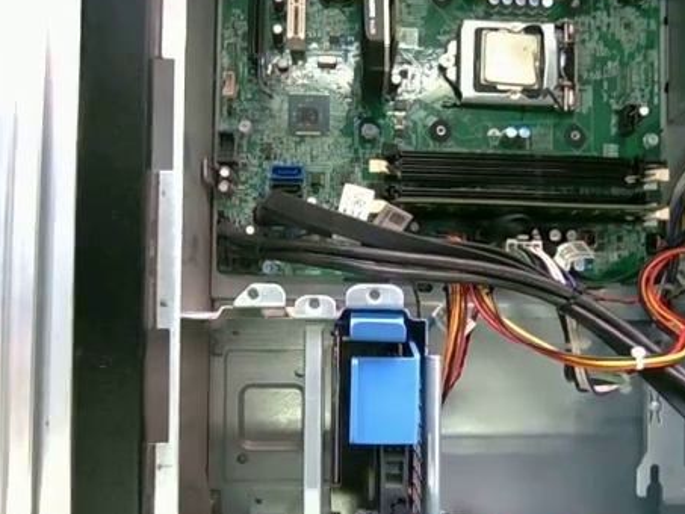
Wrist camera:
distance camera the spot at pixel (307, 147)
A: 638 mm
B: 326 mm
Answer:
B
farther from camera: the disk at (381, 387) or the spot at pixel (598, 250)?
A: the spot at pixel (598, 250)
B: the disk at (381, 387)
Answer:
A
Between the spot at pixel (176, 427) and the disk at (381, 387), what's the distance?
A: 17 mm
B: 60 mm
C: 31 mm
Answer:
B
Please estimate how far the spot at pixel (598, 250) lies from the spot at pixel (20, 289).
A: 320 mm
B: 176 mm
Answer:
A
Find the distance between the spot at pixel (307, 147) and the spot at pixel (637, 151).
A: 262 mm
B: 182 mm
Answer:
B
